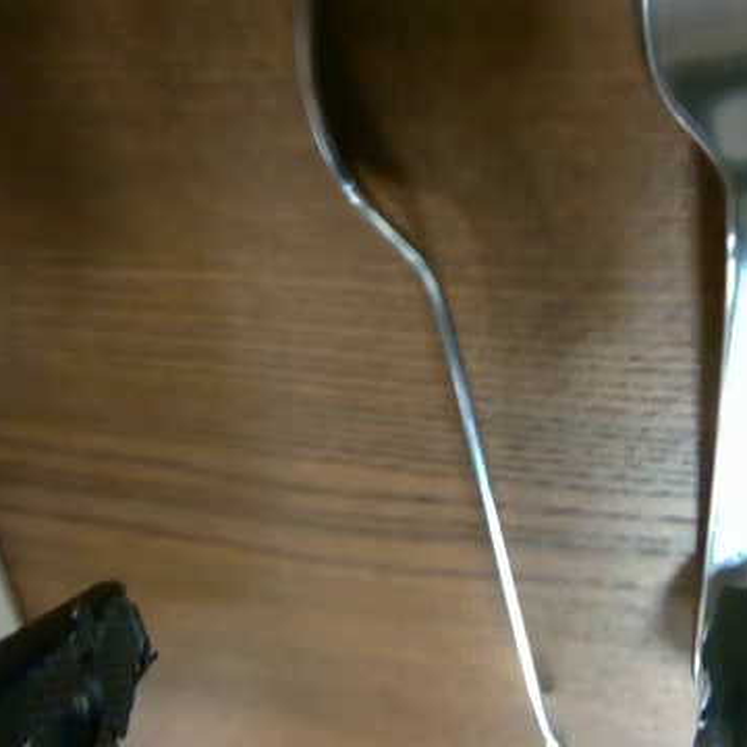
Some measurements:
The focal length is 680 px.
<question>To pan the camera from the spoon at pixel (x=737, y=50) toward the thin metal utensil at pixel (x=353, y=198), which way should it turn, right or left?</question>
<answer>left</answer>
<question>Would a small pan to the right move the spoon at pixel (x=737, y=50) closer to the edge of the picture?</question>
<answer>no</answer>
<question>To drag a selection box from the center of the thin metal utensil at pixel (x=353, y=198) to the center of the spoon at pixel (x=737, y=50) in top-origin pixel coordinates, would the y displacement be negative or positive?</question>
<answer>negative</answer>
